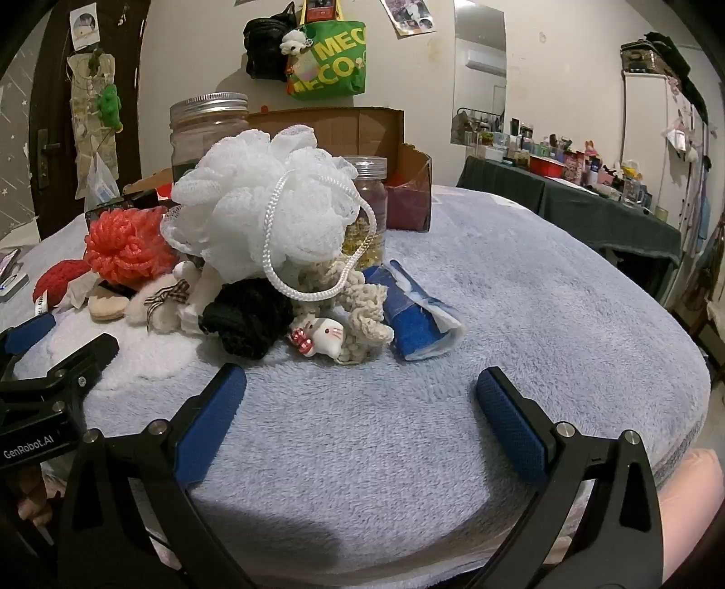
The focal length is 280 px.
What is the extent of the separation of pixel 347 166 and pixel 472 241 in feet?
0.536

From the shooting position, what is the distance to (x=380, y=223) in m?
0.176

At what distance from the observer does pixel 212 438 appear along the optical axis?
7.2 centimetres

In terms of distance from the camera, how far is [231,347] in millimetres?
104

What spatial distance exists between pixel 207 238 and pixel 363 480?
10.6 centimetres

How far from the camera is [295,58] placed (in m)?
0.837

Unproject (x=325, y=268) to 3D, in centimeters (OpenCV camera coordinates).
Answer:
(-1.5, -0.9, 12.2)

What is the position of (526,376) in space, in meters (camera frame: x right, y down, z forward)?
(0.076, 0.040, 0.107)

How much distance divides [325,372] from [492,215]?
1.069 feet

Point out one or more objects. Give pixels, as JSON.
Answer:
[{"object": "white mesh sponge", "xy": [258, 213]}]

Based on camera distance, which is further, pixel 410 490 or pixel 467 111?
pixel 467 111

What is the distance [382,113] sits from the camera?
41.2 cm

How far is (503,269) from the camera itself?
0.656 ft

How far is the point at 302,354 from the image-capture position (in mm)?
114

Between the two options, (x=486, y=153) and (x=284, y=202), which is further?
(x=486, y=153)

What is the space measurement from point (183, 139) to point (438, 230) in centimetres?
23.7

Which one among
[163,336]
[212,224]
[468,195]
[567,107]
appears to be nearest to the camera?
[212,224]

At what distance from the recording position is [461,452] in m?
0.079
